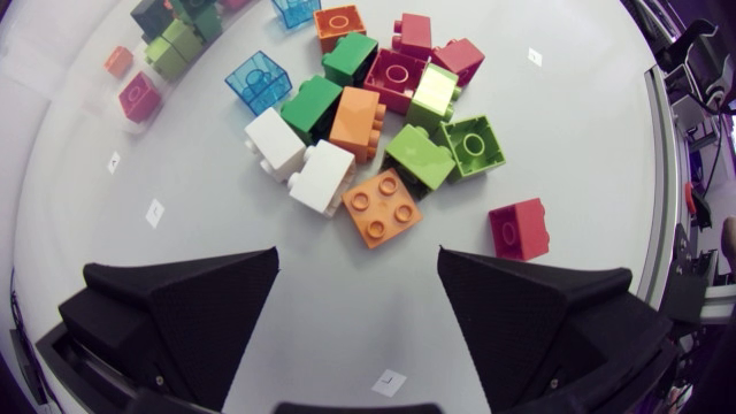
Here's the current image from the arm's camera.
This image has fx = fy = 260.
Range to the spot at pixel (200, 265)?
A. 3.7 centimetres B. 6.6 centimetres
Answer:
B
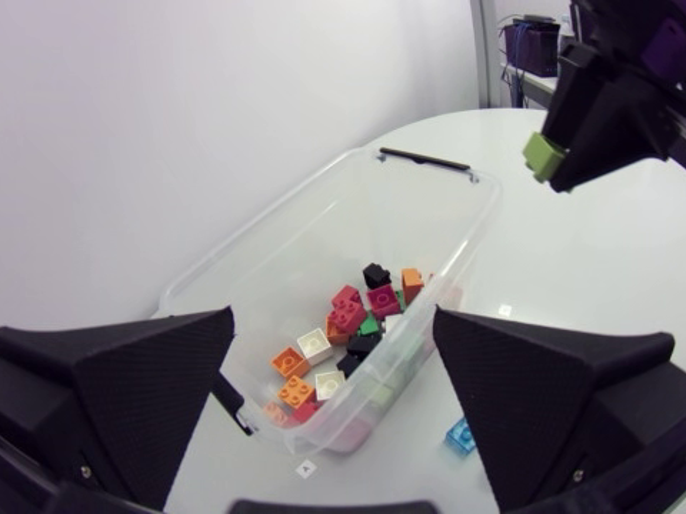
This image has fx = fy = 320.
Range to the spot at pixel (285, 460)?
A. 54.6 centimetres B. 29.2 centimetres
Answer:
B
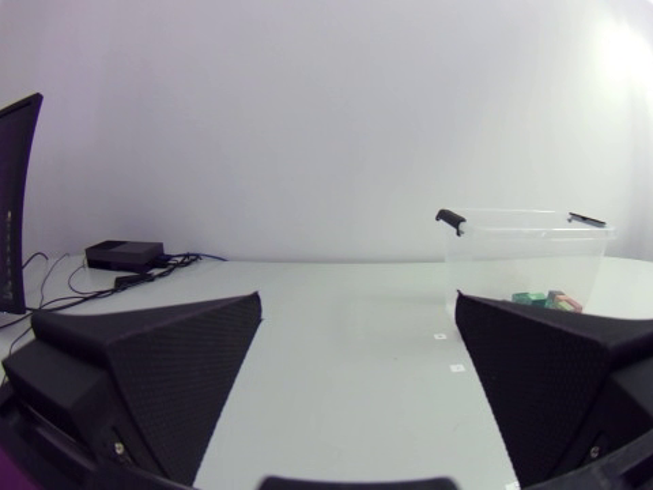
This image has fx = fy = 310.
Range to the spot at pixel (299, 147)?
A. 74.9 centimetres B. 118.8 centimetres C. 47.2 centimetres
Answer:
A
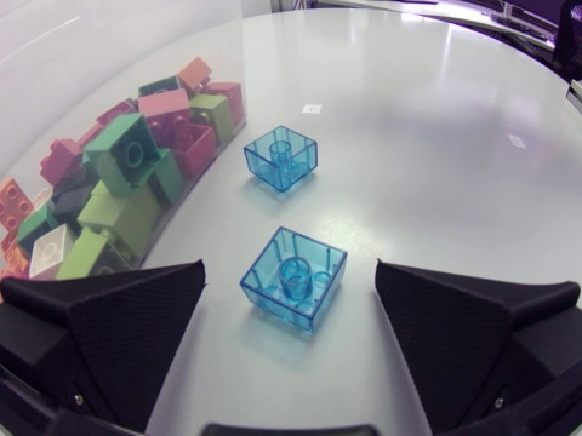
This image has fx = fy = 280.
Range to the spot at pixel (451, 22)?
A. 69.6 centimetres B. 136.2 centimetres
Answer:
A
